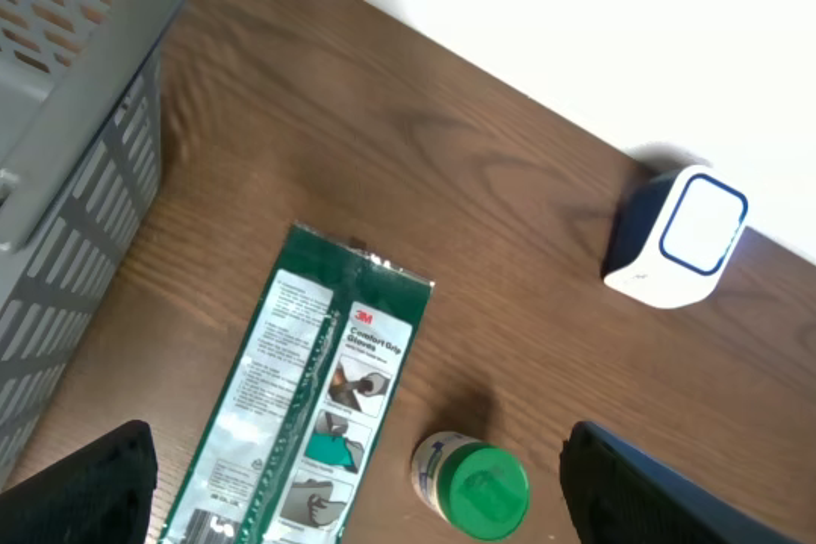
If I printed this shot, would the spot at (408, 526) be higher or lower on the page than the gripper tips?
lower

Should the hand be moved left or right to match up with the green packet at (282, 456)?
left

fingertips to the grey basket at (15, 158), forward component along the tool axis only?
2.6 inches

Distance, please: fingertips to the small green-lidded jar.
11.8 inches

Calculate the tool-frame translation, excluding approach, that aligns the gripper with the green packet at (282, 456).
2.4 inches to the left and 9.1 inches down

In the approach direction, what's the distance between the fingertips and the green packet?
8.5 inches

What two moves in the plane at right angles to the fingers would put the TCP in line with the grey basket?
3.7 inches to the left and 1.6 inches up

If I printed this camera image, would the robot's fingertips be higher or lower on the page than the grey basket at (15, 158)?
lower

